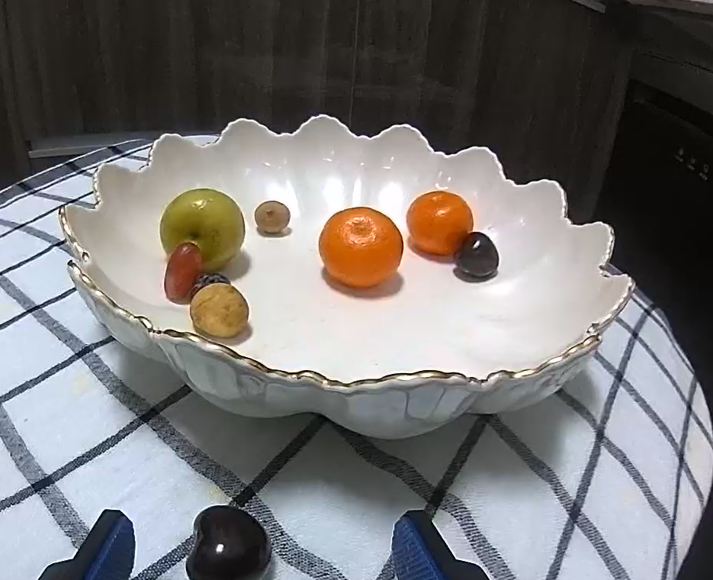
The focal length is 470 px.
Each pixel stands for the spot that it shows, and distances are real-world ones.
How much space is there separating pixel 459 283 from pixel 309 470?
161 mm

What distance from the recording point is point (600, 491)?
0.171 meters

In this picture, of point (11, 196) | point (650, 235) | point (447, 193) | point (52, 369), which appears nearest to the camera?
point (52, 369)

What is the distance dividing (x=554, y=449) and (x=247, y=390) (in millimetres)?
140

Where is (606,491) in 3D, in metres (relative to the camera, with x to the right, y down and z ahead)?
(0.114, 0.079, 0.171)

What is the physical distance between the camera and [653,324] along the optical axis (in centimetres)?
29.7

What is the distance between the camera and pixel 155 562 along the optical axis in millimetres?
124

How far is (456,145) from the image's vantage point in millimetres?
698

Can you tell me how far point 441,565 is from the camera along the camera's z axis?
8.6 centimetres

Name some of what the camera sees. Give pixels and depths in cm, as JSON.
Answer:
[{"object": "scalloped white bowl", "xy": [409, 397], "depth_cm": 12.4}, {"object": "dark glossy cherry", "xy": [229, 550], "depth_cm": 11.4}]

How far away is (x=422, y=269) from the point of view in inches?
11.55

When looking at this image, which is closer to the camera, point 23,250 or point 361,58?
point 23,250

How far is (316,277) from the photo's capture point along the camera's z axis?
27.1 centimetres

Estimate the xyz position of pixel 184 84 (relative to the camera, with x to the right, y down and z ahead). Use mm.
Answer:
(-248, -336, 658)

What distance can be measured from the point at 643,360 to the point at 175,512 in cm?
27.4

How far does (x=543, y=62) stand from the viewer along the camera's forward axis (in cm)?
60.8

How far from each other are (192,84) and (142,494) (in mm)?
672
